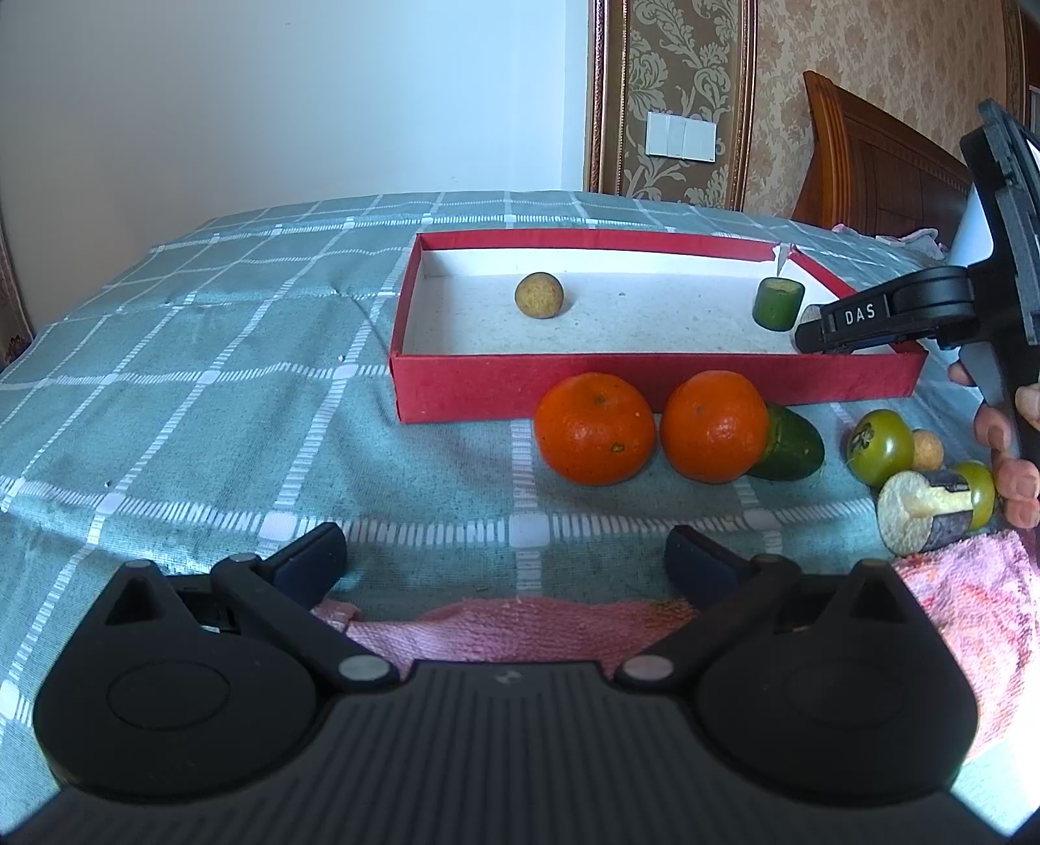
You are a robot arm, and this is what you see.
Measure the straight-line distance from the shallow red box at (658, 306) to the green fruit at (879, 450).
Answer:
181 millimetres.
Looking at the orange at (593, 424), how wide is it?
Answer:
43 millimetres.
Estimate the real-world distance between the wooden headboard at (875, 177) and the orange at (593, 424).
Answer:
1388 millimetres.
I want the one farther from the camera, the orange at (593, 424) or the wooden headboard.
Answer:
The wooden headboard.
